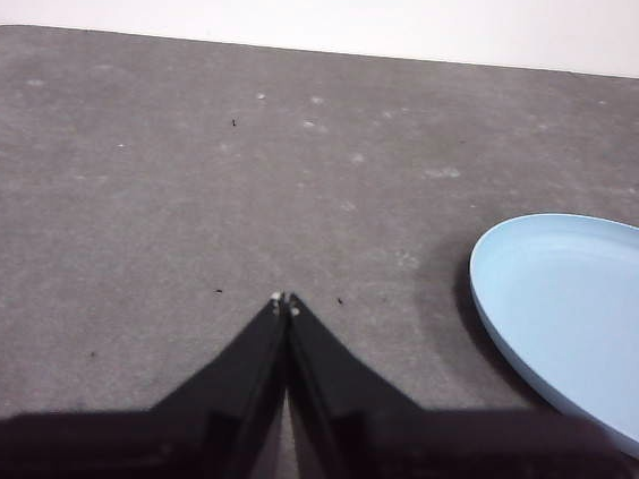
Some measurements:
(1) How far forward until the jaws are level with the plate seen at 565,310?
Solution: 164 millimeters
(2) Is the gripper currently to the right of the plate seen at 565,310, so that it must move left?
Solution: no
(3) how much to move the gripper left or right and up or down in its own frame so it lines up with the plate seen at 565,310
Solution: 174 millimeters right / 101 millimeters down
